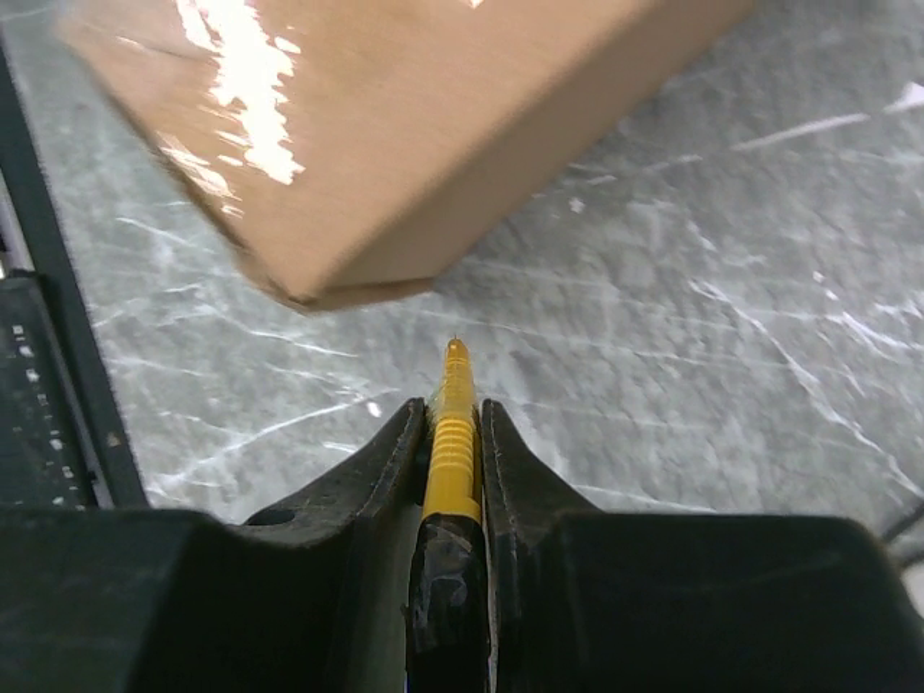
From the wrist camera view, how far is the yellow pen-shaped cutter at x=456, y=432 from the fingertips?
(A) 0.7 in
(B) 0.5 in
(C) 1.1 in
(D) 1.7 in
C
